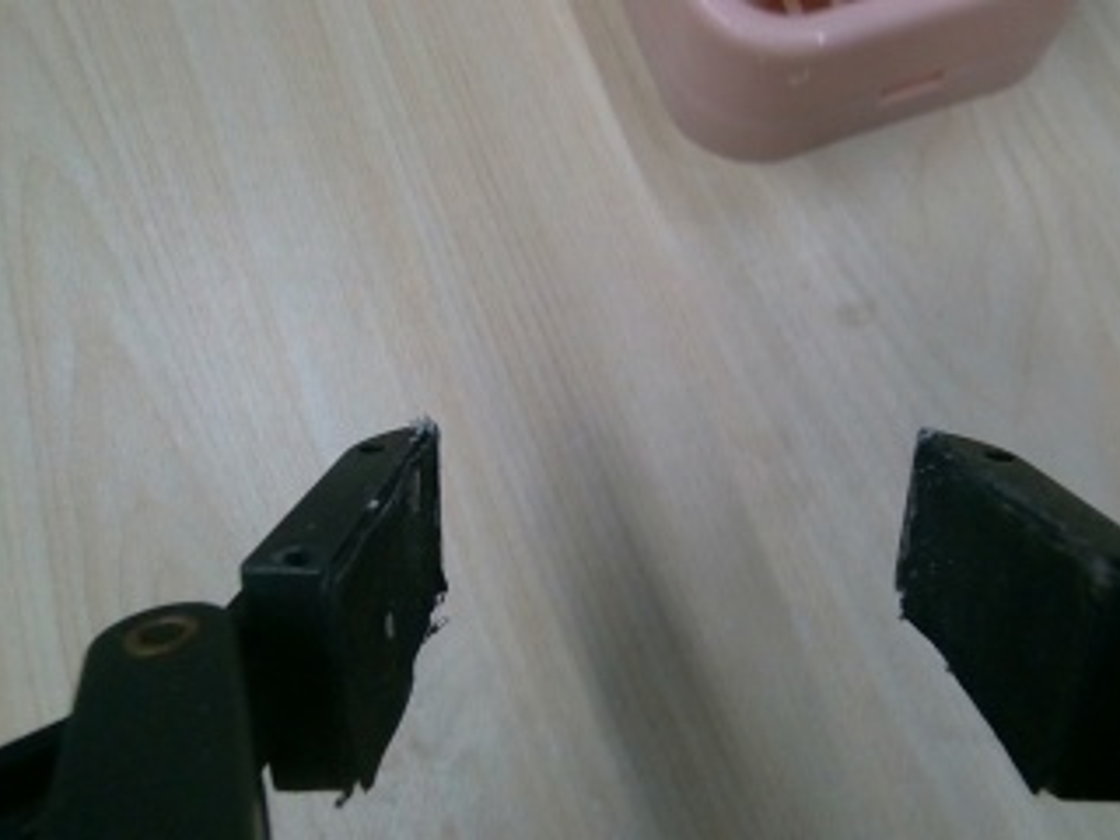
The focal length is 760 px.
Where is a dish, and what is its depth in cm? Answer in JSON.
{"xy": [845, 61], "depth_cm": 13.3}
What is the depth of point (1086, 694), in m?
0.067
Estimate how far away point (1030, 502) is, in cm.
7.6
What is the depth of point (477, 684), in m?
0.141
